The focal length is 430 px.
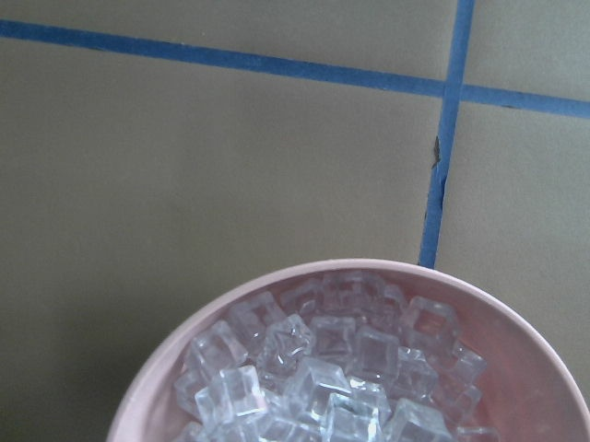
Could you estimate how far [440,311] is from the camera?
213 millimetres

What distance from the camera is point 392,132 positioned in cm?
26.0

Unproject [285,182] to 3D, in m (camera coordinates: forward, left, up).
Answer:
(0.260, 0.007, 0.023)

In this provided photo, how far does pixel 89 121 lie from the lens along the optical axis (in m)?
0.255

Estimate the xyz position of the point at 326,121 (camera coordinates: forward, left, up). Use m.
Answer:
(0.259, -0.019, 0.060)

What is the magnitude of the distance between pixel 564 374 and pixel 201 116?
0.731 ft

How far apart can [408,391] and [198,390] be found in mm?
103

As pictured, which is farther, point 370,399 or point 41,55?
point 41,55

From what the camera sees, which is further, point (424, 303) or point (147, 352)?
point (147, 352)

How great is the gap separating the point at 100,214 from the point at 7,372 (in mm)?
114

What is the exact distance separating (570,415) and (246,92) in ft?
0.748

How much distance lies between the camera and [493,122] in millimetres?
261

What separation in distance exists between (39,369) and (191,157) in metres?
0.161

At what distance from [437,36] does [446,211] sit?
0.106 metres

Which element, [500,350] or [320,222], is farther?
[320,222]

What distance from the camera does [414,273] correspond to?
0.542ft

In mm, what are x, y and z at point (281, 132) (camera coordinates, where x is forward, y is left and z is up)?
(258, 9, 53)

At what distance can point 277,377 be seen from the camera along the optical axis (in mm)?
202

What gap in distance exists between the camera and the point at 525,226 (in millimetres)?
265

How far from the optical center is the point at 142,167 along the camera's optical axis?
0.257 metres

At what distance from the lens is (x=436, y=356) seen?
21.8 centimetres
